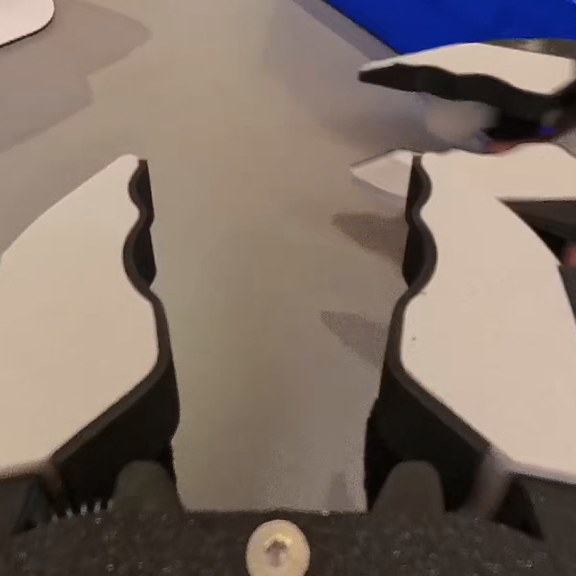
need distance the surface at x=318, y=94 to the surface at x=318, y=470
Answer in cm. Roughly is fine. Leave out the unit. 23
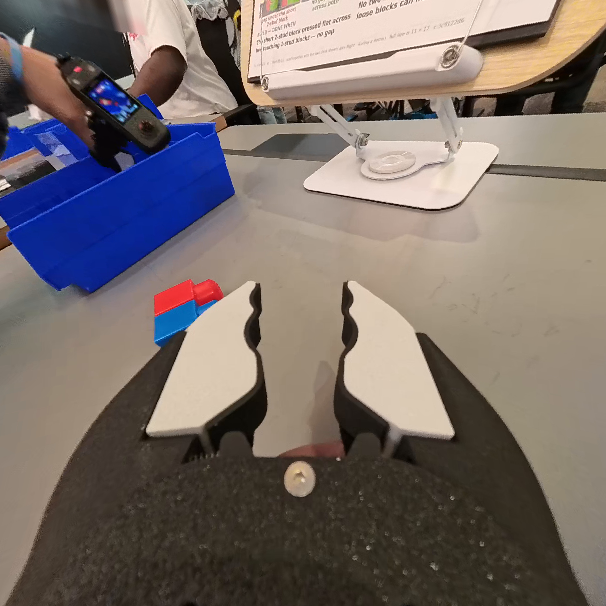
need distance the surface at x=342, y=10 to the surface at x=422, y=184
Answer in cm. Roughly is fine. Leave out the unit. 18
